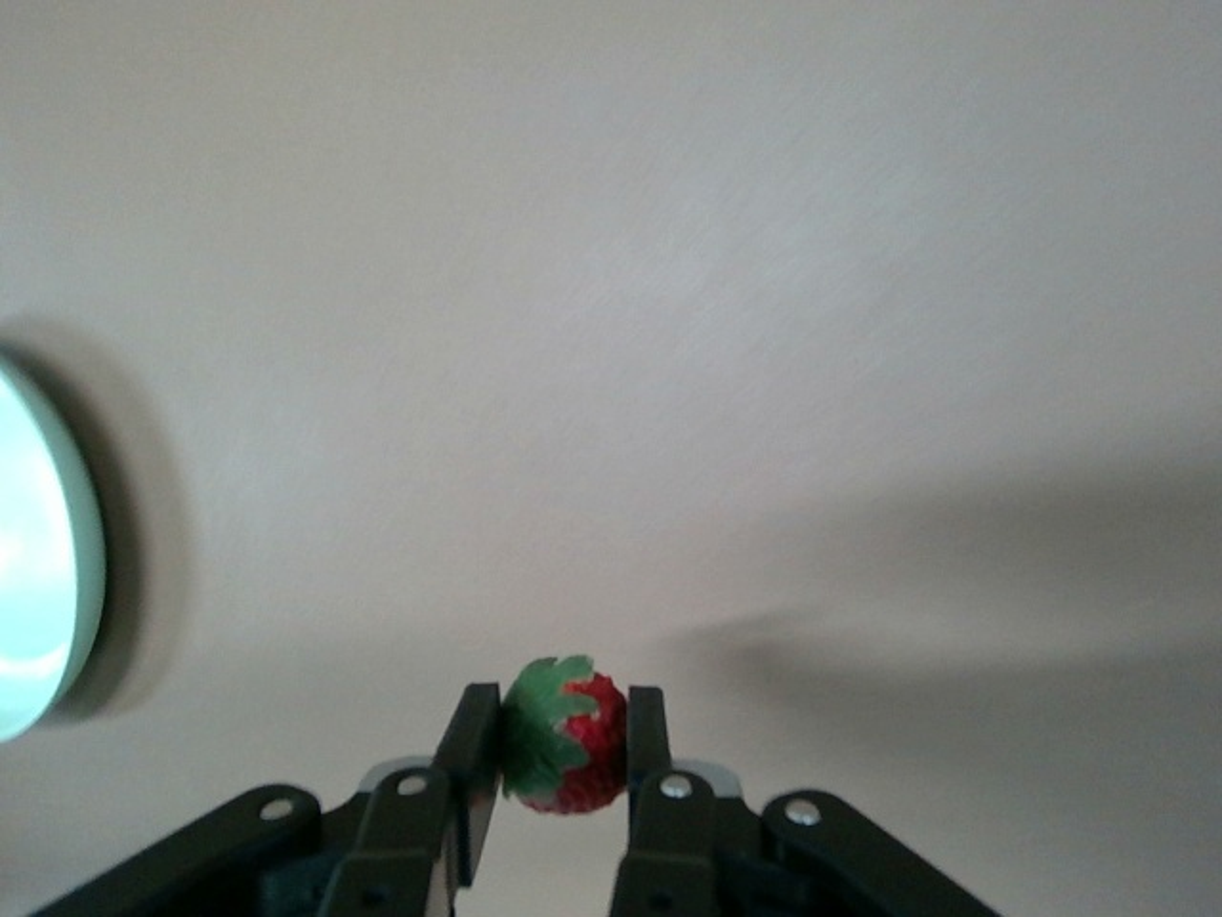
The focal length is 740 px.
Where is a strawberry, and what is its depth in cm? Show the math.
Position in the image: (566, 734)
Opposite edges: (562, 658), (562, 814)
Apparent span = 814 − 658 = 156 px
Actual span ≈ 3.0 cm
Distance = focal length × actual span / apparent span = 740 × 3.0 / 156 = 14.2 cm
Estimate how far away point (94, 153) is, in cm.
31.8
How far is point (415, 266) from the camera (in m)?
0.261
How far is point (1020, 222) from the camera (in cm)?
18.9
